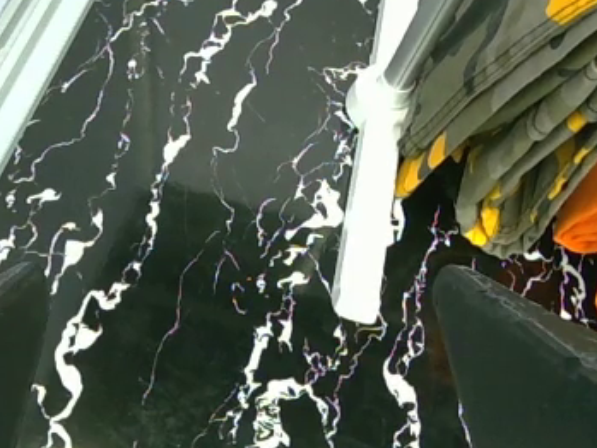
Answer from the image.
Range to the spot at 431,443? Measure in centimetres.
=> approx. 45.4 cm
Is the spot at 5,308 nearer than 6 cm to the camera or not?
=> no
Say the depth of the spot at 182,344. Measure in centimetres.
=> approx. 45.0 cm
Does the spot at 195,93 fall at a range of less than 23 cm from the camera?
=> no
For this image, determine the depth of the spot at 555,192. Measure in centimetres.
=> approx. 42.9 cm
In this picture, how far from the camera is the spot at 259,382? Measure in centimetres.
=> approx. 45.0 cm
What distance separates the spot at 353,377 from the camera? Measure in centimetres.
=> approx. 46.3 cm
